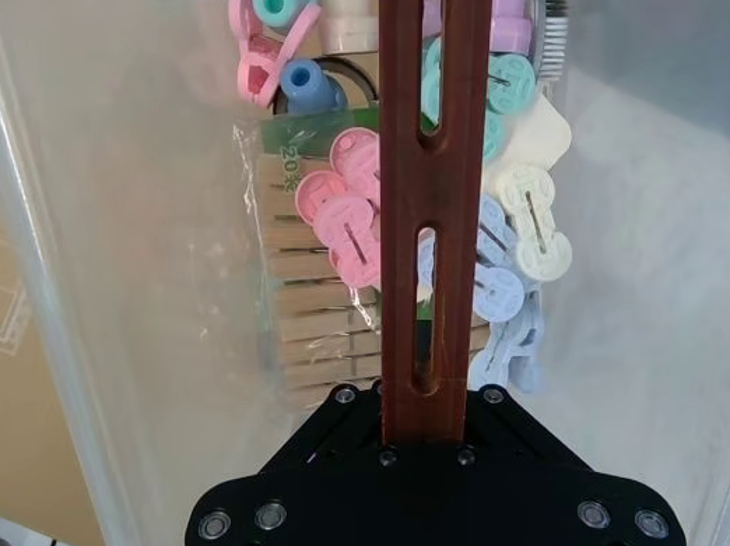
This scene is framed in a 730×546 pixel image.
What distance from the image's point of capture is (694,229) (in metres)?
0.365

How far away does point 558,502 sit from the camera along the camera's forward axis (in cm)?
11.1

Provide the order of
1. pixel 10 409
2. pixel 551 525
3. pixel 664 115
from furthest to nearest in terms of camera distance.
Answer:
pixel 10 409 > pixel 664 115 > pixel 551 525

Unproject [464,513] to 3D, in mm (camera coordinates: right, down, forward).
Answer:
(20, 48, 109)

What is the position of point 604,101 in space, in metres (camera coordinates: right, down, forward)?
(0.153, -0.110, 0.346)

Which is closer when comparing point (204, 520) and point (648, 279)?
point (204, 520)

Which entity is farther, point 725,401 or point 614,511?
point 725,401

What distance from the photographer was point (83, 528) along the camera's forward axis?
0.438 metres

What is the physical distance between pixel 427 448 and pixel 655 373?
32.1 centimetres

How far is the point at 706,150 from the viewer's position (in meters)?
0.350

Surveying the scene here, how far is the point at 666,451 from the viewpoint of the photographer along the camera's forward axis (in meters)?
0.389

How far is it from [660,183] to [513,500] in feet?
1.036

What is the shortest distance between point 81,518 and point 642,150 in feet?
1.636

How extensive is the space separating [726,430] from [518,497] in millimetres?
369

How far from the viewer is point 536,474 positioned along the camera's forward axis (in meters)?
0.117

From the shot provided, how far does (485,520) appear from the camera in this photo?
108 mm

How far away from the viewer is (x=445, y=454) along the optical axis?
0.123 meters

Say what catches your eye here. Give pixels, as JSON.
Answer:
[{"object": "handle", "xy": [427, 187]}]
